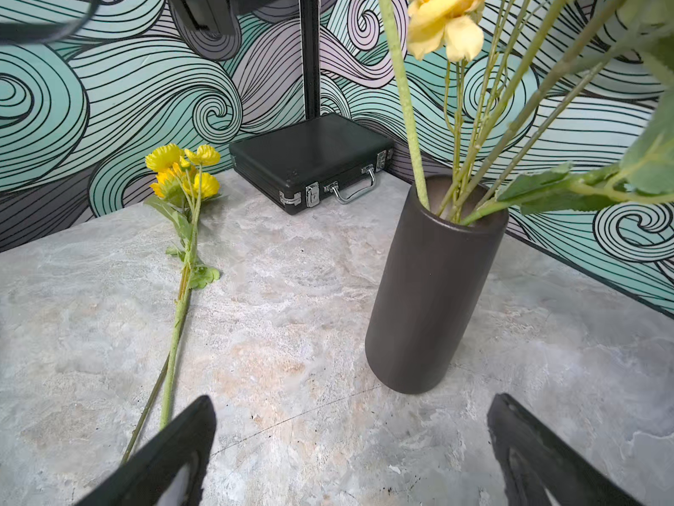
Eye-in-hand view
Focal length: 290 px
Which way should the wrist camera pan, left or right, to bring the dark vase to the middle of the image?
Right.
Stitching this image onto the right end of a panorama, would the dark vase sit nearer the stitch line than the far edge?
No.
